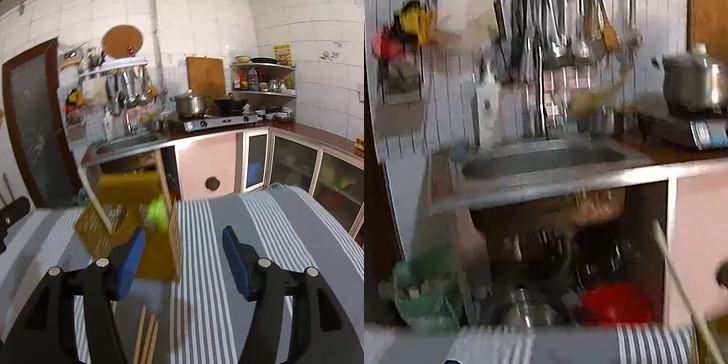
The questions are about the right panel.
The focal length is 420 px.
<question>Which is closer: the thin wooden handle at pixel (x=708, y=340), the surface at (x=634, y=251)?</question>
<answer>The thin wooden handle at pixel (x=708, y=340).</answer>
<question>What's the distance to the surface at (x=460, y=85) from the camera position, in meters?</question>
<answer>1.422 meters.</answer>
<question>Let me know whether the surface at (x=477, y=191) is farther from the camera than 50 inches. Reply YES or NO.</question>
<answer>NO.</answer>
